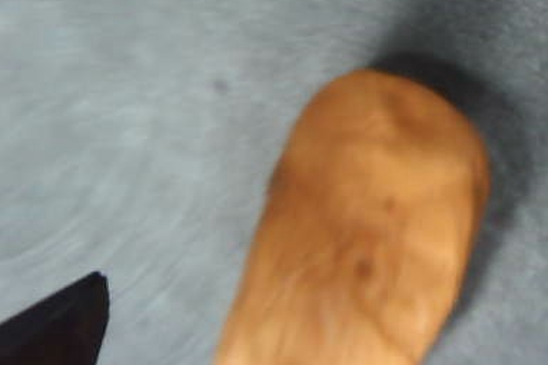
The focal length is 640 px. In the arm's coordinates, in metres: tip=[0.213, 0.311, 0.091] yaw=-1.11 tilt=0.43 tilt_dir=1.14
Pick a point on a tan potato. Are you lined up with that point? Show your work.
Tan potato: at (368, 228)
Going straight down, the gripper lands at: (351, 275)
Error right in the picture ≈ 0.003 m
Error up in the picture ≈ 0.011 m
Picture right, in the arm's axes = (cos(yaw), sin(yaw)) = (cos(-1.11), sin(-1.11)) = (0.445, -0.896)
Picture up, in the arm's axes = (-sin(yaw), cos(yaw)) = (0.896, 0.445)
Move = error right · picture right + error up · picture up = 0.003 · (0.445, -0.896) + 0.011 · (0.896, 0.445) = (0.011, 0.002) m
New position = tip + move = (0.213, 0.311) + (0.011, 0.002) = (0.224, 0.313) m
Length of the move = √(0.011² + 0.002²) = 0.011 m
Lined up (within 0.02 m)? 0.011 < 0.02, so yes
